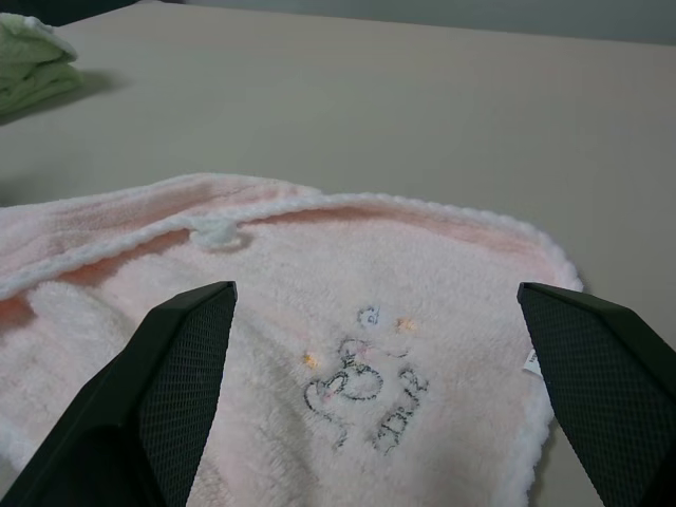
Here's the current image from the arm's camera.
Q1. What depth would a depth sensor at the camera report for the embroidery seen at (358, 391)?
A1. 174 mm.

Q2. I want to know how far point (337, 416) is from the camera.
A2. 166 mm.

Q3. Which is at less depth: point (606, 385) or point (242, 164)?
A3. Point (606, 385).

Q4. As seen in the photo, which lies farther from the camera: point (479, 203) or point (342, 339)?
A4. Point (479, 203).

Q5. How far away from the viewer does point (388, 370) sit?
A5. 181 mm.

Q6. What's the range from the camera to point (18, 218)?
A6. 254 mm.

